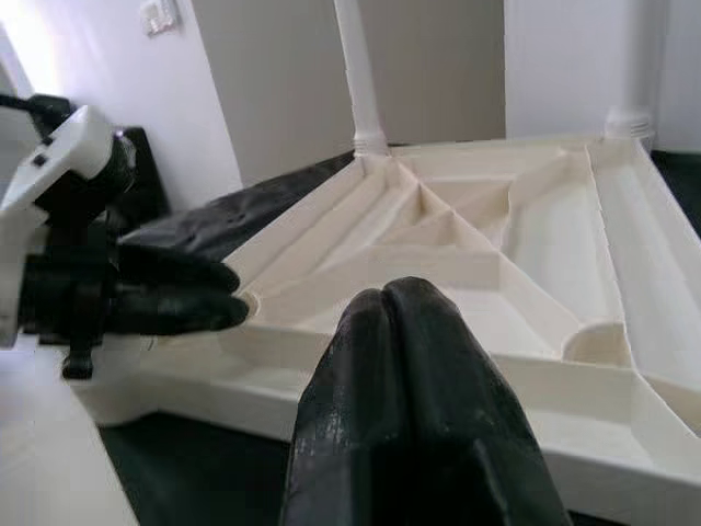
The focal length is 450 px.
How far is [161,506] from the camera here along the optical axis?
204 millimetres

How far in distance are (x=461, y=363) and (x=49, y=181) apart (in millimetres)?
189

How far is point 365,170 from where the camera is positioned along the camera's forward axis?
0.525 meters

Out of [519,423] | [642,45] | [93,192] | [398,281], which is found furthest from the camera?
[642,45]

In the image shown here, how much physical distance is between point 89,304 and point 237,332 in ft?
0.244

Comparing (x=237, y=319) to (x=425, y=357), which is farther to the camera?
(x=237, y=319)

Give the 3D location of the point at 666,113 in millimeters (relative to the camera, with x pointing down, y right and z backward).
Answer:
(-156, 342, -473)

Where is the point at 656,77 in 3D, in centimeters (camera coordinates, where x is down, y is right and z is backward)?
(-19.5, 33.2, -47.4)

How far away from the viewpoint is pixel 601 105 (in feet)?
1.691

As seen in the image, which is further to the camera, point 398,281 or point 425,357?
point 398,281

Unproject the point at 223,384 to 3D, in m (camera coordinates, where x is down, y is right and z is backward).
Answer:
(0.065, -0.065, -0.228)

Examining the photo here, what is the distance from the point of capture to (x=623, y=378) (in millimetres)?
155

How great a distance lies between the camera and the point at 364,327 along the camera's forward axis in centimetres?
7.4

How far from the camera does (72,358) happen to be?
208mm

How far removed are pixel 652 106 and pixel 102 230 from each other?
54.9cm

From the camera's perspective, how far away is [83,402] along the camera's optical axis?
0.245m

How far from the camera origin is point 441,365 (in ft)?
0.211

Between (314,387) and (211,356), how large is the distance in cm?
19.8

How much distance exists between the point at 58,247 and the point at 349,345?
0.188 m

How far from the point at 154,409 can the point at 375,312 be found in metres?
0.228

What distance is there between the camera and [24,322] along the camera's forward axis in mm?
197

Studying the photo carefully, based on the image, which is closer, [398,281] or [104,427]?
[398,281]

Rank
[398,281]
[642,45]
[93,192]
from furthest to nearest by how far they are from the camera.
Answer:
[642,45] > [93,192] > [398,281]
